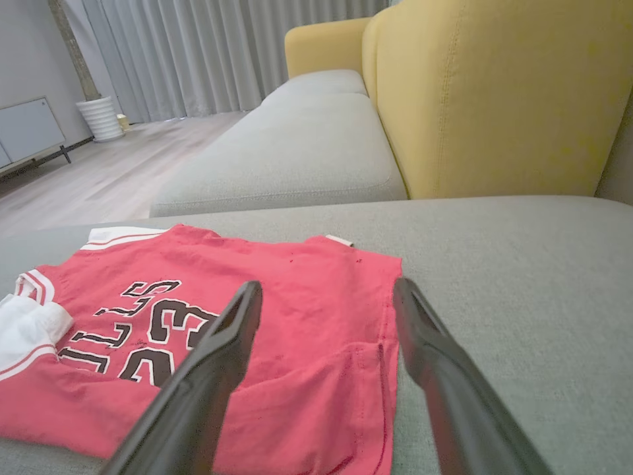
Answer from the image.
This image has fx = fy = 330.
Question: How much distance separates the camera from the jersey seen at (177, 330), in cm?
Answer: 26.1 cm.

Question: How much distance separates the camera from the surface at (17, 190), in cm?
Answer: 218.3 cm.

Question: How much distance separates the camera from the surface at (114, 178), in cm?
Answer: 211.4 cm.

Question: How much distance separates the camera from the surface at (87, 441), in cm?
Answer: 20.3 cm.

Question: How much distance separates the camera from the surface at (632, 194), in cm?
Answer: 49.9 cm.

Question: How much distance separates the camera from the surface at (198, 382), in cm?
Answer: 6.9 cm.

